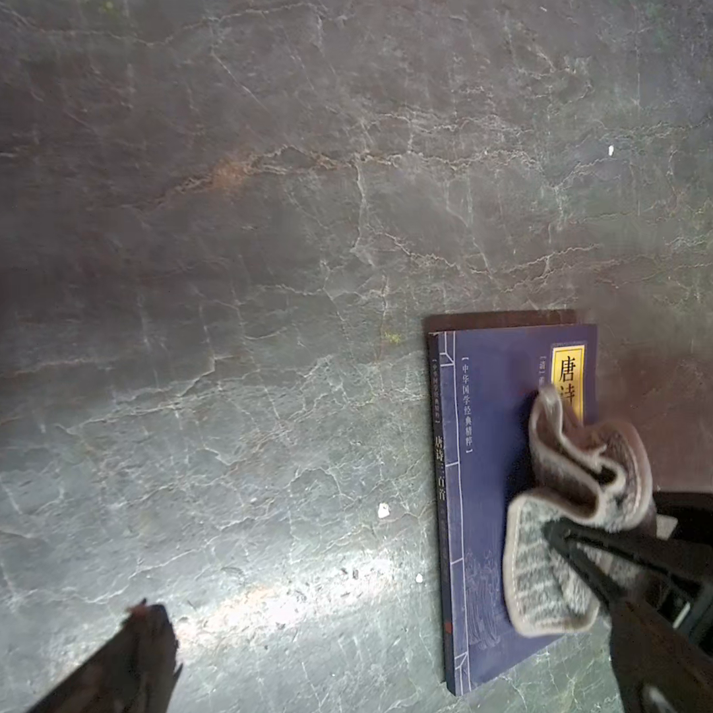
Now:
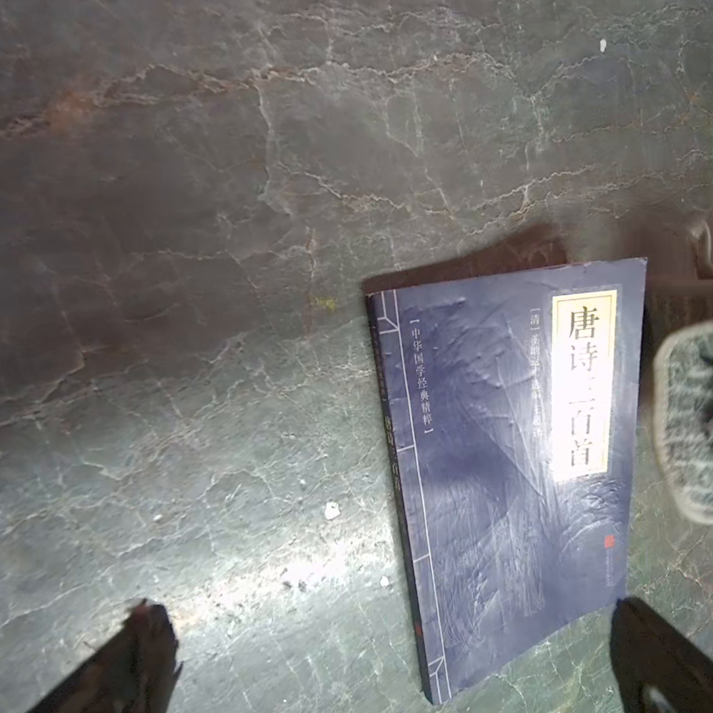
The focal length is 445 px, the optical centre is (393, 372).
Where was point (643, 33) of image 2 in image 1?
[642, 143]
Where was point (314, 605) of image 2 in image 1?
[363, 592]
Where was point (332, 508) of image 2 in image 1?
[383, 508]
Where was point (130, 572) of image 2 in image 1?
[228, 544]
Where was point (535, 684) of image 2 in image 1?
[535, 691]
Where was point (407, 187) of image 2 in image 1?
[458, 250]
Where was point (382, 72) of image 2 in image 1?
[447, 161]
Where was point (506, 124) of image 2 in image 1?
[535, 207]
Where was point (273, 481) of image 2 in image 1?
[341, 480]
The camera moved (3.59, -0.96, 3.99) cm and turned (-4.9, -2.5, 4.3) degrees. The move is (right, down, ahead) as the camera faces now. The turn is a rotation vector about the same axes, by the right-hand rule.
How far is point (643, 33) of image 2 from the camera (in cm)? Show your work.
Match in image 1: (642, 143)
Lens distortion: small, but non-square pixels can throw off triangulation
Depth by eye ≈ 27.7 cm
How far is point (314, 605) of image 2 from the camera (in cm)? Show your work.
Match in image 1: (363, 592)
Lens distortion: small, but non-square pixels can throw off triangulation
Depth by eye ≈ 19.0 cm
